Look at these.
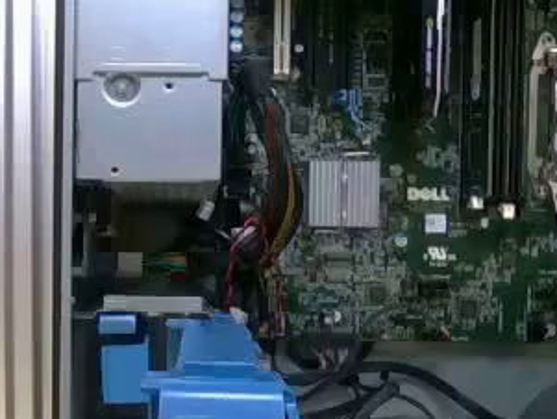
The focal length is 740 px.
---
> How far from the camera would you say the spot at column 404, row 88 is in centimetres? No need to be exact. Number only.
48
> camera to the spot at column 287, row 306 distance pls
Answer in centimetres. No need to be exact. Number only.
47
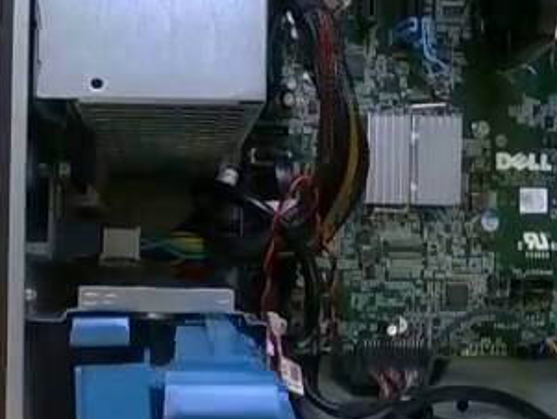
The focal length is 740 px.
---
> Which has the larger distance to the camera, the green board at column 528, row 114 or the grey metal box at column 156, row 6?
green board
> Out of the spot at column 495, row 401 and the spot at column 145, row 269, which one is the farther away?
spot at column 495, row 401
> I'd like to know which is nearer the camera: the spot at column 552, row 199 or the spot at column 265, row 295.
spot at column 265, row 295
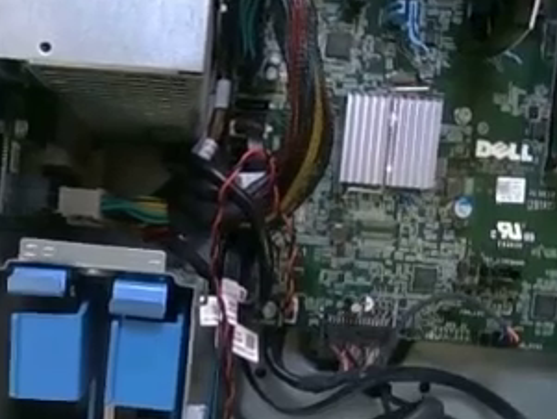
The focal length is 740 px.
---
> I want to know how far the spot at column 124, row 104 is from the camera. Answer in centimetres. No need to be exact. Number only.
26
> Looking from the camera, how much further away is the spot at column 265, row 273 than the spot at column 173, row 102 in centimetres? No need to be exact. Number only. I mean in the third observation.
5
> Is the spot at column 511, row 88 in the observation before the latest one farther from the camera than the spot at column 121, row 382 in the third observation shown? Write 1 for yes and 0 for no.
1
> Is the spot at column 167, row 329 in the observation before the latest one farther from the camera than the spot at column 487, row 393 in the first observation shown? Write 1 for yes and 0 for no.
0
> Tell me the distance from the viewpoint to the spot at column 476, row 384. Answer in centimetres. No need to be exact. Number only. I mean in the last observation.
37
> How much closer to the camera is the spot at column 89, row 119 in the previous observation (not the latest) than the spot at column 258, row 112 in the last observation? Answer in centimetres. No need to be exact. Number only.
14
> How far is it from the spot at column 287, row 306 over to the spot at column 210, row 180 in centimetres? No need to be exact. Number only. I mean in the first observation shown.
17
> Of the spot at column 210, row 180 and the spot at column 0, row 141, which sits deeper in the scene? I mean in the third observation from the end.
spot at column 0, row 141
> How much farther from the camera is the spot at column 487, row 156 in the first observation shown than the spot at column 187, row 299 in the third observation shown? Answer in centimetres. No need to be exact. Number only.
26
